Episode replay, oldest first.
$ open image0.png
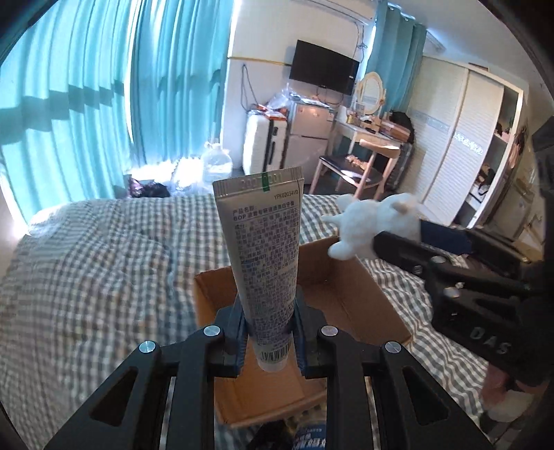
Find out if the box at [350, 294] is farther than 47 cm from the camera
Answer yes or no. No.
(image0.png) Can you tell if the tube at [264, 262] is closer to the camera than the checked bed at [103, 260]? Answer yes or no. Yes.
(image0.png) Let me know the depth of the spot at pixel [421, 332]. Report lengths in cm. Roughly 28.7 cm.
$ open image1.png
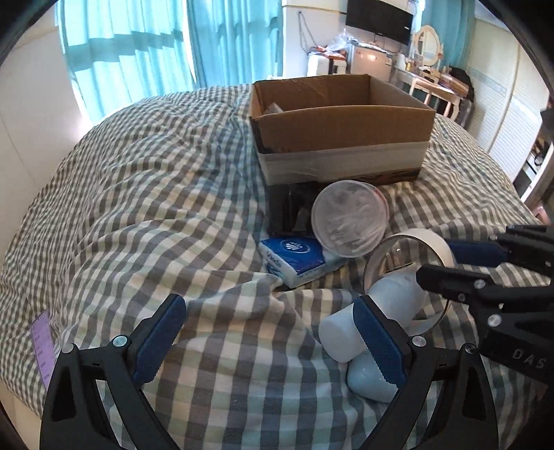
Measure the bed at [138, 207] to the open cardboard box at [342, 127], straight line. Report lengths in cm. Roughly 21.4 cm.
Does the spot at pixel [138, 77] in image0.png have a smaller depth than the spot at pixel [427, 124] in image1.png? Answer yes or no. No.
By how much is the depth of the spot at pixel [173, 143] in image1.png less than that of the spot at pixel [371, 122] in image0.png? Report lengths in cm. 157.8 cm.
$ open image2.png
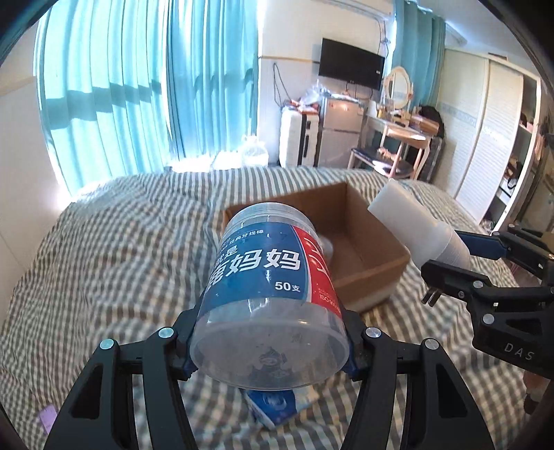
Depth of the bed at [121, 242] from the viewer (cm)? Roughly 31.3 cm.
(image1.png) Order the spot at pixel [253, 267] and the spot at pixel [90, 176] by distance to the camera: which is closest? The spot at pixel [253, 267].
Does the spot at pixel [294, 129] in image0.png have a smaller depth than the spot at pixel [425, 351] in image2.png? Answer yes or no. No.
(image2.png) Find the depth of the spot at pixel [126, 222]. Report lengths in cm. Roughly 34.8 cm.
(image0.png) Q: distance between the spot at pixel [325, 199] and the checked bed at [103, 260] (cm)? Roughly 54.5 cm.
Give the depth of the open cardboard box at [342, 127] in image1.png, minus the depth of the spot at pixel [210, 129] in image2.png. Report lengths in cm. -180.0 cm.
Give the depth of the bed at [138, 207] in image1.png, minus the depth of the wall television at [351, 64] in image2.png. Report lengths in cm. -129.2 cm.
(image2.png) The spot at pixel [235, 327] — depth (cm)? Roughly 6.3 cm.
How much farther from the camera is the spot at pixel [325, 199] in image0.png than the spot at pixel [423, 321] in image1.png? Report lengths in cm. 42.1 cm.
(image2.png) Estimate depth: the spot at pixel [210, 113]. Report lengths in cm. Roughly 185.6 cm.
